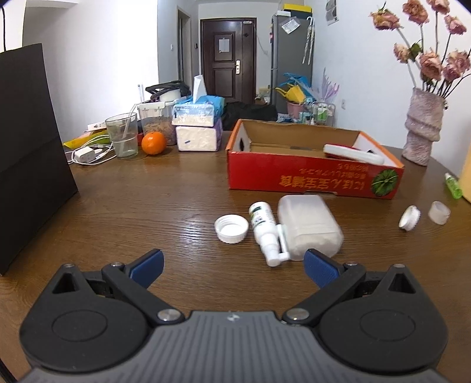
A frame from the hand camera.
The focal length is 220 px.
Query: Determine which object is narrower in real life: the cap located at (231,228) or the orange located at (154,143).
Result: The cap.
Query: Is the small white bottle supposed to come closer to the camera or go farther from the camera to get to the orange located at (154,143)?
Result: Farther.
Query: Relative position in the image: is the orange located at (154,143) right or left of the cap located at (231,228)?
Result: Left.
